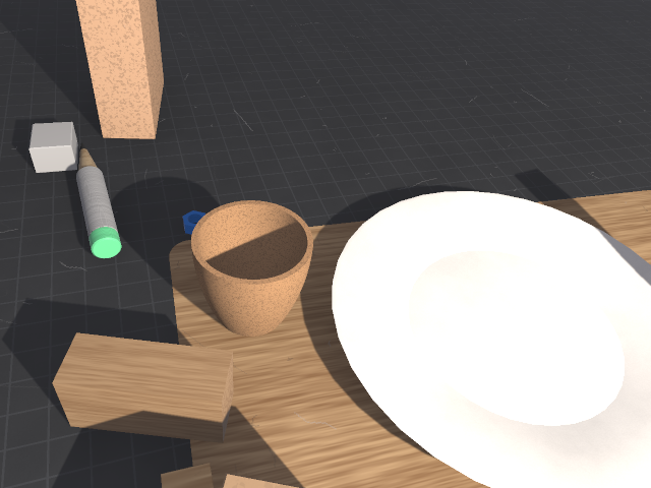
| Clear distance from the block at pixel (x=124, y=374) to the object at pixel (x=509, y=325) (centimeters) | 6.3 |
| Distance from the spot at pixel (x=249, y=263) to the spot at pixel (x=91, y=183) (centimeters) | 13.5 |
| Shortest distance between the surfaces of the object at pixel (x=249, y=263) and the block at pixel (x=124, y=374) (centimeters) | 2.8 |
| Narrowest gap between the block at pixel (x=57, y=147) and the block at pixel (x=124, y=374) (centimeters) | 19.3 |
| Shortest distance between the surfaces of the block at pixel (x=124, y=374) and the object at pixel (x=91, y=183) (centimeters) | 9.0 |
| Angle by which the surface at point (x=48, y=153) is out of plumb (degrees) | 2 |
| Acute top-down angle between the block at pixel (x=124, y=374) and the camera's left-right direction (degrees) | 4 |
